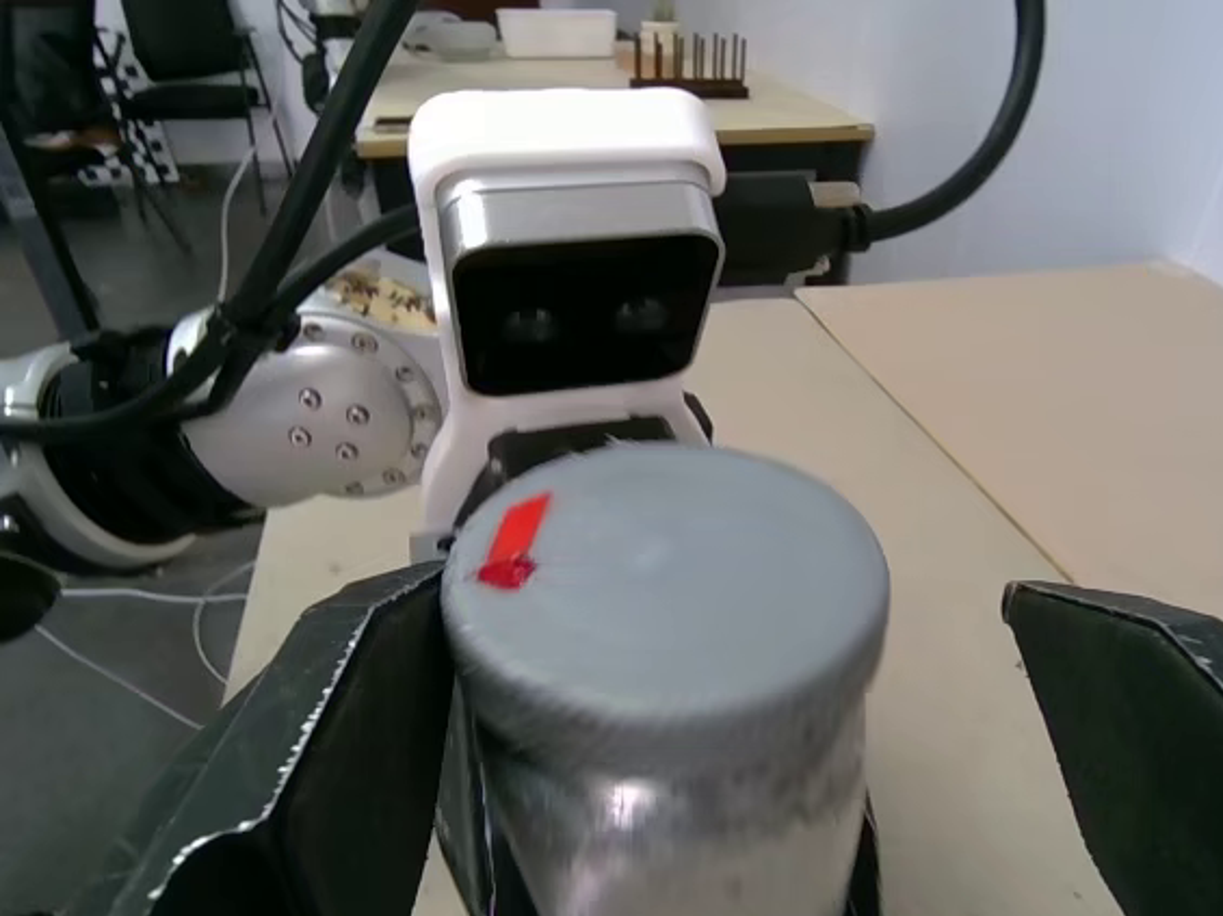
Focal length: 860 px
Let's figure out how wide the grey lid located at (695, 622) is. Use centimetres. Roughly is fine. roughly 4 cm
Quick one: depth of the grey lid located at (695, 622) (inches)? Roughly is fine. roughly 3 in
